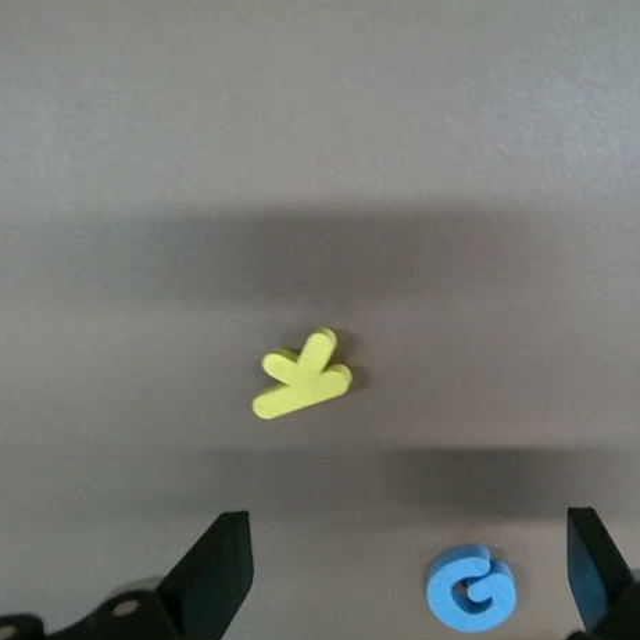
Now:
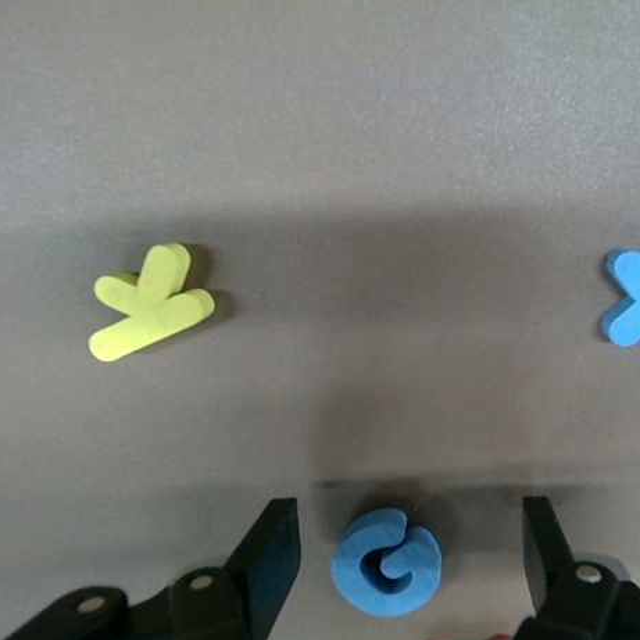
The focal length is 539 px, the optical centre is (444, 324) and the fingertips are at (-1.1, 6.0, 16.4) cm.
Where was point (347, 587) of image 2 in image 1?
[438, 607]
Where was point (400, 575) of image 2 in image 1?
[483, 599]
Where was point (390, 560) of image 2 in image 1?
[476, 587]
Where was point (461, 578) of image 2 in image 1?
[531, 603]
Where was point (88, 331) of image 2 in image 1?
[253, 394]
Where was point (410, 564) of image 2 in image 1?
[491, 591]
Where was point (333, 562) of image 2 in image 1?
[429, 587]
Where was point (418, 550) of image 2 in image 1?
[499, 580]
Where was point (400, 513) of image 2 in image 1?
[484, 549]
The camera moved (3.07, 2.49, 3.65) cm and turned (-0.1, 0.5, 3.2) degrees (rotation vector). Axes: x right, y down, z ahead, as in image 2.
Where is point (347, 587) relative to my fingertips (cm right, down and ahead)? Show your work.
Match in image 1: (438, 607)
Lens distortion: small
Corrected for the turn = (438, 607) rotated by (0.1, -0.5, -3.2) degrees = (449, 606)
Parallax in x = 449 - 347 = 102 px
Pixels from centre = 449 - 444 = 5 px
Depth = (focal length * move right - pixels from centre * move ahead) / parallax = (539 * 3.07 - 5 * 3.65) / 102 = (1654.73 - 18.25) / 102 = 1636.48 / 102 = 16.0 cm
Right of the camera = (x - centre x) * depth / focal length = (347 - 444) * 16.0 / 539 = -2.9 cm
Down from the camera = (y - centre y) * depth / focal length = (587 - 324) * 16.0 / 539 = 7.8 cm
From the fingertips = (right, down, depth) - fingertips = (-2.9, 7.8, 16.0) - (-1.1, 6.0, 16.4) = (-1.8, 1.8, -0.4) cm
Between the fingers? no
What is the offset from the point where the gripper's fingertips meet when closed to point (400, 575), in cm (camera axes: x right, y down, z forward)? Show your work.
Match in image 1: (483, 599)
Lens distortion: small
Corrected for the turn = (483, 599) rotated by (0.1, -0.5, -3.2) degrees = (493, 595)
Parallax in x = 493 - 400 = 93 px
Pixels from centre = 493 - 444 = 49 px
Depth = (focal length * move right - pixels from centre * move ahead) / parallax = (539 * 3.07 - 49 * 3.65) / 93 = (1654.73 - 178.85) / 93 = 1475.88 / 93 = 15.9 cm
Right of the camera = (x - centre x) * depth / focal length = (400 - 444) * 15.9 / 539 = -1.3 cm
Down from the camera = (y - centre y) * depth / focal length = (575 - 324) * 15.9 / 539 = 7.4 cm
From the fingertips = (right, down, depth) - fingertips = (-1.3, 7.4, 15.9) - (-1.1, 6.0, 16.4) = (-0.2, 1.4, -0.5) cm
Between the fingers? maybe
